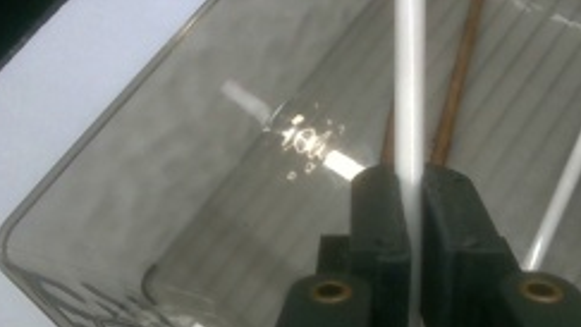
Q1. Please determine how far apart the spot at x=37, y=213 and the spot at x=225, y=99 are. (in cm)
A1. 8.1 cm

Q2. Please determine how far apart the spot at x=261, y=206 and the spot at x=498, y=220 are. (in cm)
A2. 10.1 cm

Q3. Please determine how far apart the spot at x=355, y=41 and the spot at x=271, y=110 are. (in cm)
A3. 5.3 cm

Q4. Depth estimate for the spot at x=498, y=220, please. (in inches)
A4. 7.8 in

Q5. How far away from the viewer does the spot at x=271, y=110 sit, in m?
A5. 0.246 m

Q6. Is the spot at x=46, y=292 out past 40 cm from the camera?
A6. No

